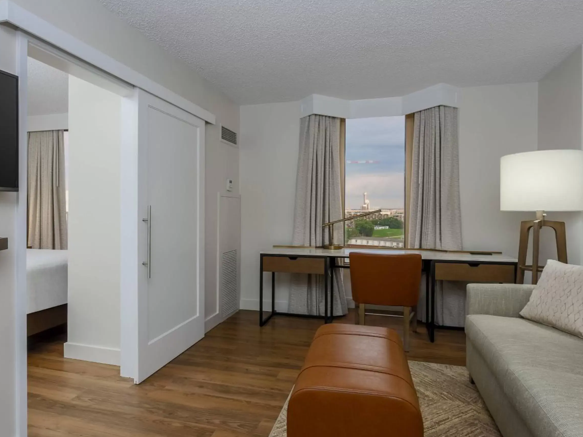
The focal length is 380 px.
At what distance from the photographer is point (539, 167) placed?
103 inches

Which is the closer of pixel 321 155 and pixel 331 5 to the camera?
pixel 331 5

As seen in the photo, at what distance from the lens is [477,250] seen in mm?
3955

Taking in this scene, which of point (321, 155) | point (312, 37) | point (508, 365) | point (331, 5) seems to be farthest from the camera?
point (321, 155)

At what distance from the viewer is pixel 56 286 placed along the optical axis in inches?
124

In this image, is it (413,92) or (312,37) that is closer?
(312,37)

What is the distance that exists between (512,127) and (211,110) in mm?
2989

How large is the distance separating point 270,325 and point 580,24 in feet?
11.3

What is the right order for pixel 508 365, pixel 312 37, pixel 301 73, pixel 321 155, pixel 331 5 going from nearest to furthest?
1. pixel 508 365
2. pixel 331 5
3. pixel 312 37
4. pixel 301 73
5. pixel 321 155

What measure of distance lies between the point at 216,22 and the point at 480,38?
6.23ft

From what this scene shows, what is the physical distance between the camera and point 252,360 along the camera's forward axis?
2.94 m

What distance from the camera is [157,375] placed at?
2665mm

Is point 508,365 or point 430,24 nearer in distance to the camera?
point 508,365

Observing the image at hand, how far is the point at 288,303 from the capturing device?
4.31 metres

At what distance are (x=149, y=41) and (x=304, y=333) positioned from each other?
2.77 m

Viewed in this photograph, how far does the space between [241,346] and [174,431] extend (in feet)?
4.13

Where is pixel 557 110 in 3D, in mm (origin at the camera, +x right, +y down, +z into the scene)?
(2307, -939, 3398)

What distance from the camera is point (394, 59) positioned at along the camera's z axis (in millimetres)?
3169

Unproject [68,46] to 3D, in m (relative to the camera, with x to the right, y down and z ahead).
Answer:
(-1.15, -0.89, 1.91)

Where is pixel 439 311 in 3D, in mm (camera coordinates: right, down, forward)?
(1469, 923, 3902)

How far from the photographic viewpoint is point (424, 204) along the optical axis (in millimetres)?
4032

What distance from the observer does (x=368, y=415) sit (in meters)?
1.44

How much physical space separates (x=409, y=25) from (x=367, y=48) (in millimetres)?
416
